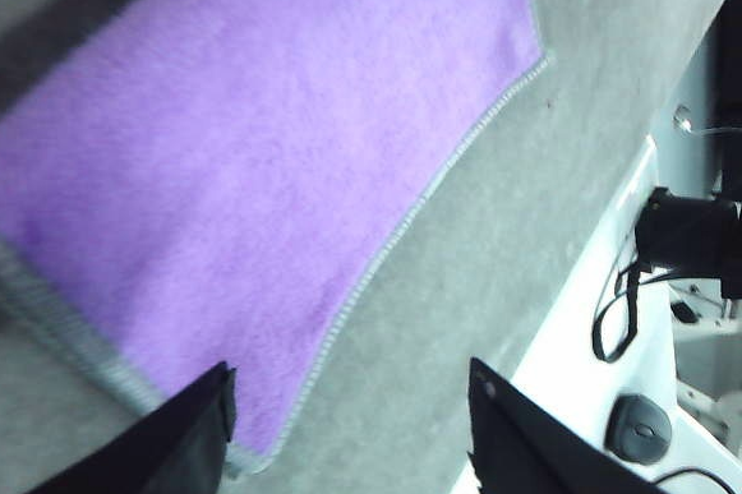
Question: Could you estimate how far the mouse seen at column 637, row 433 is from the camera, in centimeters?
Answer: 50.8 centimeters

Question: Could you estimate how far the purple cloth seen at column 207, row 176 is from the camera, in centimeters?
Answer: 15.0 centimeters

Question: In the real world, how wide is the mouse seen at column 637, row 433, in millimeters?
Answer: 53 millimeters

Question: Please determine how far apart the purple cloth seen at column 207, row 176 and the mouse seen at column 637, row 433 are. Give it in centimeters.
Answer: 49.5 centimeters

